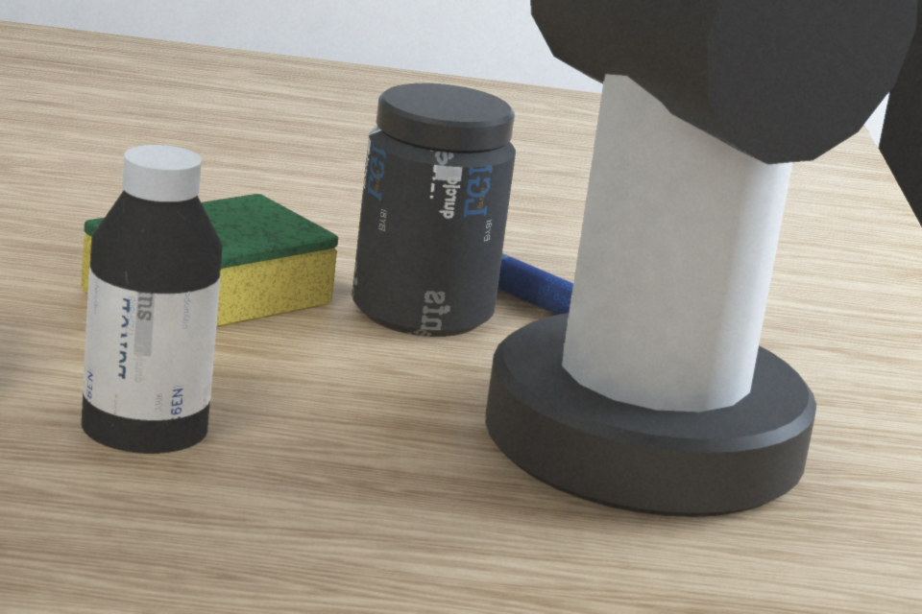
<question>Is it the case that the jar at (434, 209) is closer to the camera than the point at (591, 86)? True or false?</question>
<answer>True</answer>
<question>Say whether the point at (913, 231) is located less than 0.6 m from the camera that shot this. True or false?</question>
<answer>False</answer>
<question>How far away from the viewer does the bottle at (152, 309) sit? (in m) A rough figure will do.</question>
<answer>0.81 m</answer>
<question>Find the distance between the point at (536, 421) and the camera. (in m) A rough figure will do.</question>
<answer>0.84 m</answer>
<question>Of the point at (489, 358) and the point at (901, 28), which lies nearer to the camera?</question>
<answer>The point at (901, 28)</answer>
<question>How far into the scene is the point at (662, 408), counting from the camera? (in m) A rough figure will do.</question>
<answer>0.84 m</answer>
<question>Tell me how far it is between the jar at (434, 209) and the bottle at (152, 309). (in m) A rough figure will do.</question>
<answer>0.18 m</answer>
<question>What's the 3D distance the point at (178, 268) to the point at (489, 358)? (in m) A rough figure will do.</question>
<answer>0.20 m</answer>
